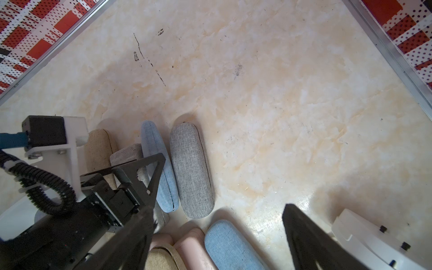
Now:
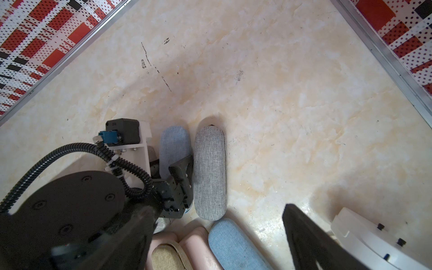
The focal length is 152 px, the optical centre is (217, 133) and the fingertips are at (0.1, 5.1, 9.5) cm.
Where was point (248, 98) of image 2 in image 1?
[247, 94]
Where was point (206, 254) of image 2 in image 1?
[202, 257]
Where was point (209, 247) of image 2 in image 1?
[205, 250]
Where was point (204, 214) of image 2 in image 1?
[193, 213]
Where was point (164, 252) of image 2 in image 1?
[158, 256]
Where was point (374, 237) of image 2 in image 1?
[378, 241]
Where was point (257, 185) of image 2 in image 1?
[256, 185]
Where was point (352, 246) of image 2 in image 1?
[355, 250]
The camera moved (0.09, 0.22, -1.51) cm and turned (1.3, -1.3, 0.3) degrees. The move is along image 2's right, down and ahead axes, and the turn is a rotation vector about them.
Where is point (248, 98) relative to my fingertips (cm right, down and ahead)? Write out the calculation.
In image 1: (247, 94)
Lens distortion: small
With the camera's turn undone = (247, 94) rotated by (-1.3, 1.3, -0.3) degrees = (250, 97)
Parallax in x = 250 - 248 = 2 px, too small to triangulate
Depth: about 30.5 cm
Right of the camera: about 6.4 cm
Down from the camera: about -6.5 cm
From the fingertips = (right, down, depth) - fingertips = (6.4, -6.5, 30.5) - (0.1, 5.1, 9.5) = (6.3, -11.6, 21.0) cm
If I closed now, would that point be between the fingertips? no
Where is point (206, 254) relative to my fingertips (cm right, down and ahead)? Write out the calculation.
In image 1: (202, 257)
Lens distortion: small
With the camera's turn undone = (202, 257) rotated by (-1.3, 1.3, -0.3) degrees = (206, 263)
Parallax in y = 263 - 254 = 9 px, too small to triangulate
Depth: about 27.4 cm
Right of the camera: about -2.0 cm
Down from the camera: about 20.5 cm
From the fingertips = (right, down, depth) - fingertips = (-2.0, 20.5, 27.4) - (0.1, 5.1, 9.5) = (-2.1, 15.4, 17.9) cm
If I closed now, would that point be between the fingertips? no
